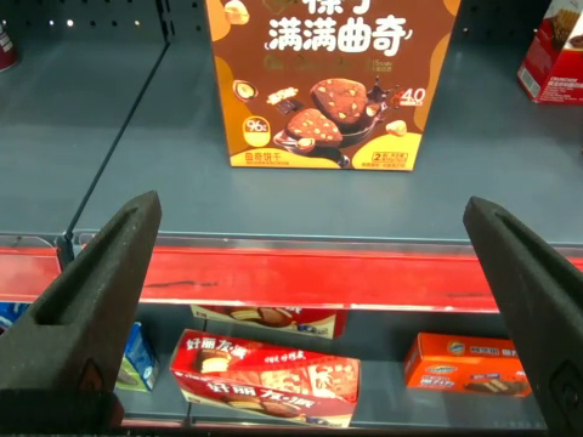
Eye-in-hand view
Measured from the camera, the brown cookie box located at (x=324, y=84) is 0.25 metres away.
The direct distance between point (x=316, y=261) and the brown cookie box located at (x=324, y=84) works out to 0.11 metres.
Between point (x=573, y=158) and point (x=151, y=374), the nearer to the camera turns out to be point (x=573, y=158).
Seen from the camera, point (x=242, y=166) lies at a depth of 0.30 metres.
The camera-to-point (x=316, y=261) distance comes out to 0.25 metres.
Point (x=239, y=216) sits 0.27 metres from the camera.
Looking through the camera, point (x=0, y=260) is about 0.26 metres away.
